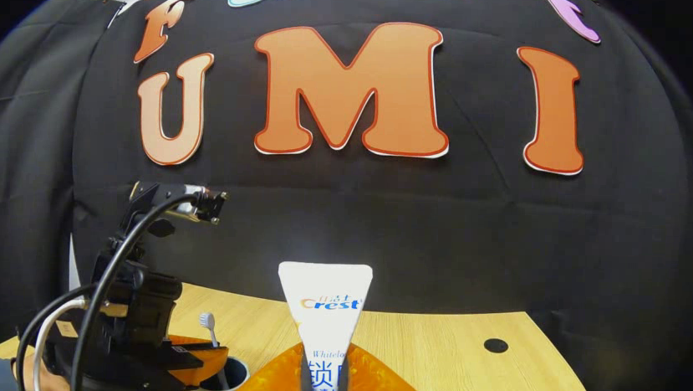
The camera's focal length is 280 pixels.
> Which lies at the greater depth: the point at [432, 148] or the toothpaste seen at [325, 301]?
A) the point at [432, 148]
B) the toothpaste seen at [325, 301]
A
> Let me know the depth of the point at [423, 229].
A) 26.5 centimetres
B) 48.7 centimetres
B
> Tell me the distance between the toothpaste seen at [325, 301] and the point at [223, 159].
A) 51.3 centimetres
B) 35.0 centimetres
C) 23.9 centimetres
A
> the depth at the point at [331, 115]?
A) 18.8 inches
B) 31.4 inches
A
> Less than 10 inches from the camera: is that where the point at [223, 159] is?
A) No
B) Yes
A
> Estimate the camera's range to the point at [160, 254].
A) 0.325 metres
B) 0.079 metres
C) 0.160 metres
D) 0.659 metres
D
